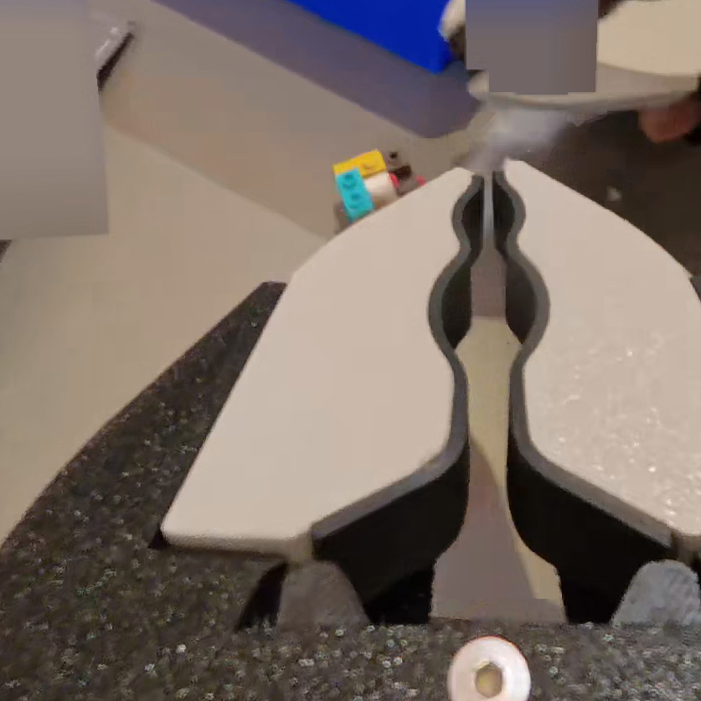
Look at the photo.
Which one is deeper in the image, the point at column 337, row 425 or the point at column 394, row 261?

the point at column 394, row 261

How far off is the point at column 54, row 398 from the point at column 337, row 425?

about 158 millimeters

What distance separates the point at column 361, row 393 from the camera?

about 82 millimeters

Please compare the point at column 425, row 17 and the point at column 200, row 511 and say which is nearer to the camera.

the point at column 200, row 511

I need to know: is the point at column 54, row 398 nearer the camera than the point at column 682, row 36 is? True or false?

false

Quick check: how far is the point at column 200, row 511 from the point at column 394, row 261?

about 43 millimeters

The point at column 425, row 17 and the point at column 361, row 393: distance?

about 202 millimeters

